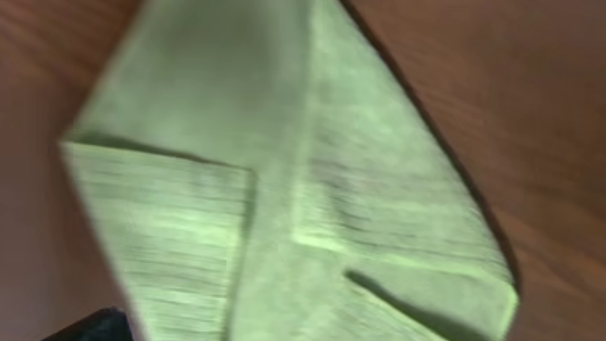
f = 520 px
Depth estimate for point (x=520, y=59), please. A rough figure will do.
Point (x=520, y=59) sits about 32 cm away.

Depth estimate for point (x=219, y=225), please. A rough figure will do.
Point (x=219, y=225) sits about 34 cm away.

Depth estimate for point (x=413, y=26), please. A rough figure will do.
Point (x=413, y=26) sits about 34 cm away.

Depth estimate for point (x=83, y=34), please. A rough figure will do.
Point (x=83, y=34) sits about 39 cm away.

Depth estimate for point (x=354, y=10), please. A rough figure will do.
Point (x=354, y=10) sits about 35 cm away.

